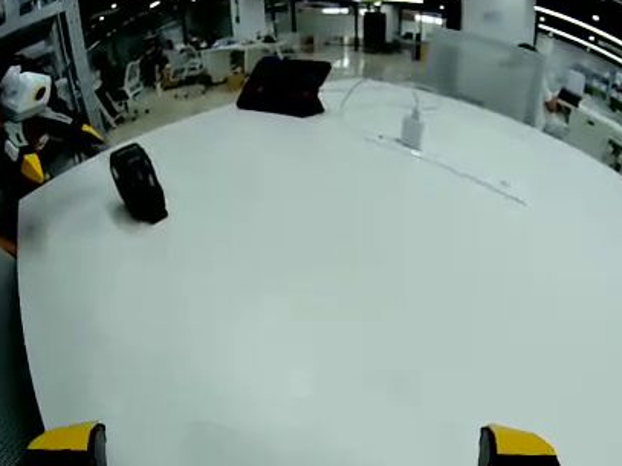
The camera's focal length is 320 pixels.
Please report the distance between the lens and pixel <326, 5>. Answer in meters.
4.765 meters.

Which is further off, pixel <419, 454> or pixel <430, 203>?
Pixel <430, 203>.

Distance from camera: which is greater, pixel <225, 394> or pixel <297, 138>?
Pixel <297, 138>.

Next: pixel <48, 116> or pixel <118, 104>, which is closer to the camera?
Pixel <48, 116>.

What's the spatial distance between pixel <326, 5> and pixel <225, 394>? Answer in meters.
6.231 meters.

